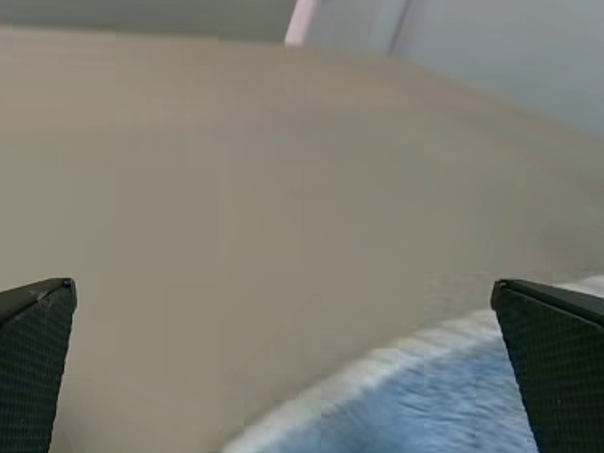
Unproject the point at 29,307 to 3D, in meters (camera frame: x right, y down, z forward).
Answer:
(-0.036, 0.011, 0.080)

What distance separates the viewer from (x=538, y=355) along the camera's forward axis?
95 millimetres

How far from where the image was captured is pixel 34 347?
80 mm

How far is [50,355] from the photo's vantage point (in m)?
0.087

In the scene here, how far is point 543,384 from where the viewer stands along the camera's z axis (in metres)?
0.094

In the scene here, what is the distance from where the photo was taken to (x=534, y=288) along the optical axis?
101mm

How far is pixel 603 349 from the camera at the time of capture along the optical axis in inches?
3.15

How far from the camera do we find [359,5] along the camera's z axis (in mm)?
907

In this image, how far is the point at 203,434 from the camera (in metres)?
0.157

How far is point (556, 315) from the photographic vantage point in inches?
3.59
